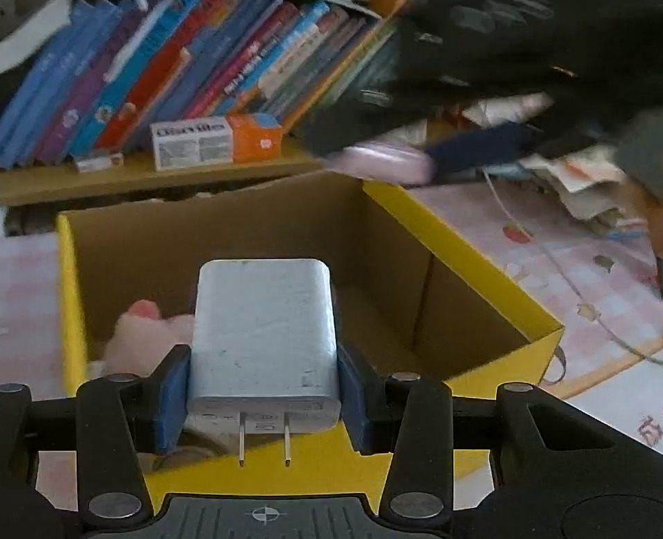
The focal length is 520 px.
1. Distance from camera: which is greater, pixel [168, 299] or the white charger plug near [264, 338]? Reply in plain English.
In this photo, of pixel [168, 299] and the white charger plug near [264, 338], the more distant one is pixel [168, 299].
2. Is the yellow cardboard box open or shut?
The yellow cardboard box is open at the top.
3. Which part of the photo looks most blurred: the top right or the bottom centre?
The top right
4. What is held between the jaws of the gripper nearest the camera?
A white charger plug
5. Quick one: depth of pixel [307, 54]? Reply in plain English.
Relative to the camera, pixel [307, 54] sits at a depth of 58.5 centimeters.
